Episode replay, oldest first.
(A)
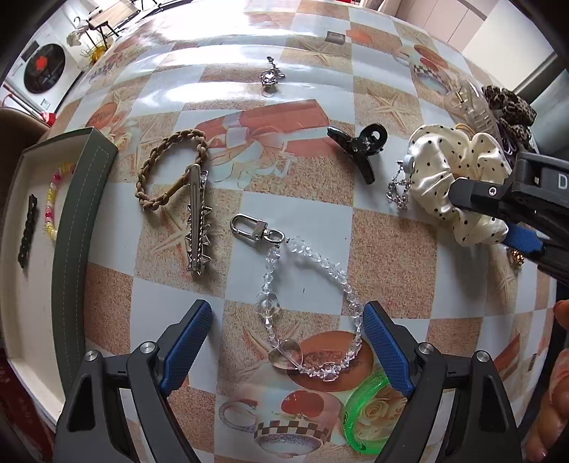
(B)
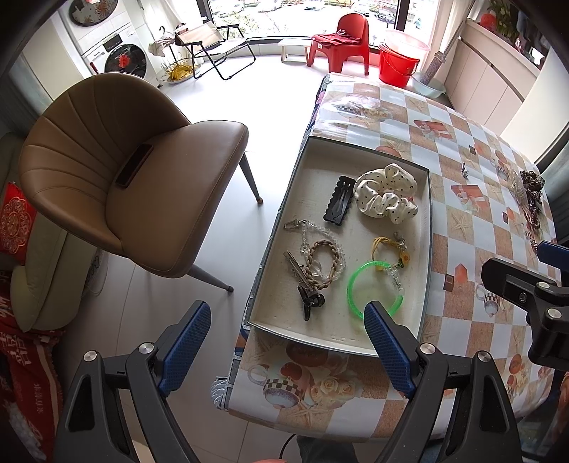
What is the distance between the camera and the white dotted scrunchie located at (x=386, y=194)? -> 0.281 metres
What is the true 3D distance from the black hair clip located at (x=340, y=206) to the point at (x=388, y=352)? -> 0.248 metres
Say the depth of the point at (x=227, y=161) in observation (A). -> 0.129 metres
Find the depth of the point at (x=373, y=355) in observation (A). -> 0.115 metres
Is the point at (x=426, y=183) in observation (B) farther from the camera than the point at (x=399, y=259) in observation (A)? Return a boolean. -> true
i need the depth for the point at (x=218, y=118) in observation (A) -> 0.134 metres
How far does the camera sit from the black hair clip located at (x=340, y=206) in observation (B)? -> 0.305 metres
